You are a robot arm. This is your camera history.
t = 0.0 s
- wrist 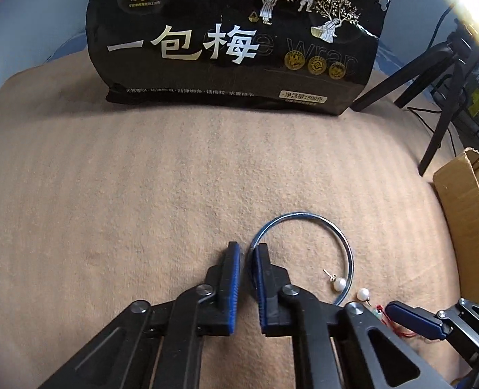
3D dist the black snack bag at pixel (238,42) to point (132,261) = 0.159 m.
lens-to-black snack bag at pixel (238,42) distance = 0.121 m.
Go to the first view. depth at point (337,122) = 0.185 m.
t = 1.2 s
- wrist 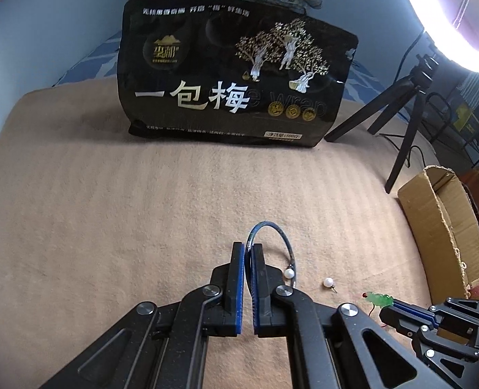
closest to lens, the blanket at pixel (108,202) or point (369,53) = The blanket at pixel (108,202).
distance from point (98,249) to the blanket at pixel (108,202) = 0.045 m.
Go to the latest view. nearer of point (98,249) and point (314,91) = Point (98,249).
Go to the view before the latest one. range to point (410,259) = 0.130 m.
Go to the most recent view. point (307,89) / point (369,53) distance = 1.669 m.
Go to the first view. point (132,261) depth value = 0.107 m.
